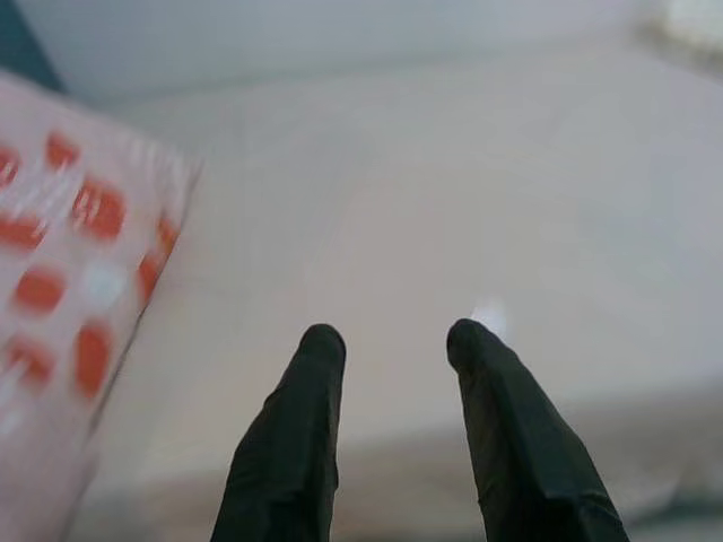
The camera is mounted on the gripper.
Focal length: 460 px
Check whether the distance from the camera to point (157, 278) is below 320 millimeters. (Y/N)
N
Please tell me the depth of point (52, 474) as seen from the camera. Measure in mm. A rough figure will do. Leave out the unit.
385
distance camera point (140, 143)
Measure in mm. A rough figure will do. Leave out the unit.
667
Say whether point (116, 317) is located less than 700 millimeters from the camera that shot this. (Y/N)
Y
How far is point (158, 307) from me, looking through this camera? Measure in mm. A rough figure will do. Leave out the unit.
562
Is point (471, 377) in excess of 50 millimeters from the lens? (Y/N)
Y
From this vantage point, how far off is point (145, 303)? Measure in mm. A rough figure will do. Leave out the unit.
555
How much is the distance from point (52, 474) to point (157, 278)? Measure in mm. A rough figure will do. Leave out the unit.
260
